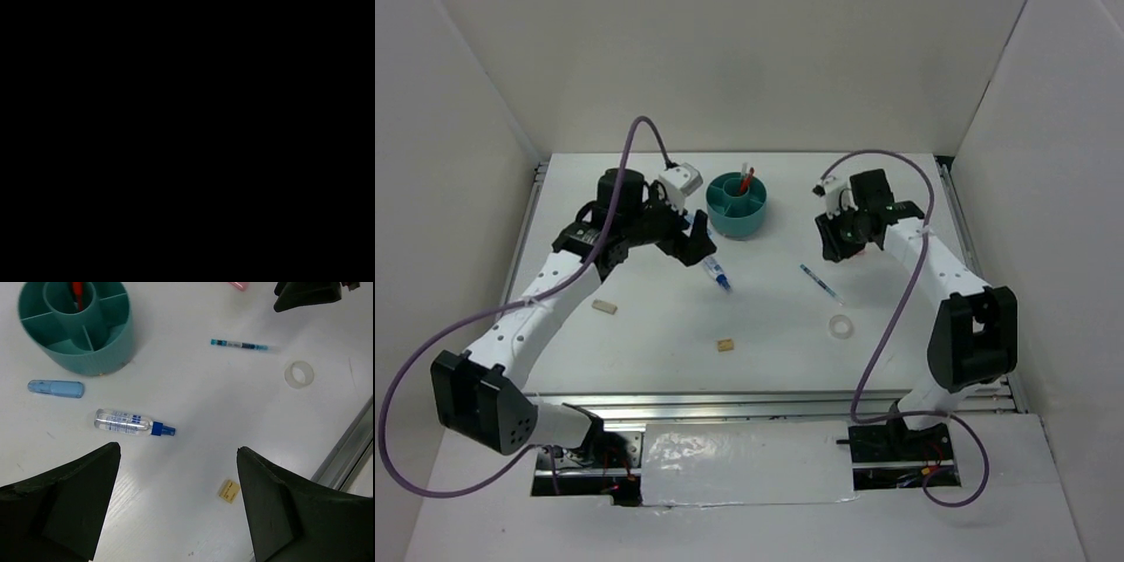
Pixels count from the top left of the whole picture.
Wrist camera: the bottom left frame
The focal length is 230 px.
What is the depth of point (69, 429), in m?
0.373
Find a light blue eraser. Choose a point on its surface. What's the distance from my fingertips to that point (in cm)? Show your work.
Where the fingertips would meet: at (177, 449), depth ≈ 14.9 cm
Light blue eraser: at (56, 388), depth ≈ 37.0 cm
Ahead = object depth - fingertip depth = 37.0 - 14.9 = 22.1 cm
Right of the fingertips ≈ -20.6 cm
Down from the fingertips ≈ -7.5 cm
Total distance = √(ahead² + right² + down²) = √(22.1² + (-20.6)² + (-7.5)²) = 31.1 cm
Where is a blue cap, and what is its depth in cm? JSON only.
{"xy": [157, 428], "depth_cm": 37.1}
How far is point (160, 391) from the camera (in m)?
0.406
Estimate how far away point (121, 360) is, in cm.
37.5
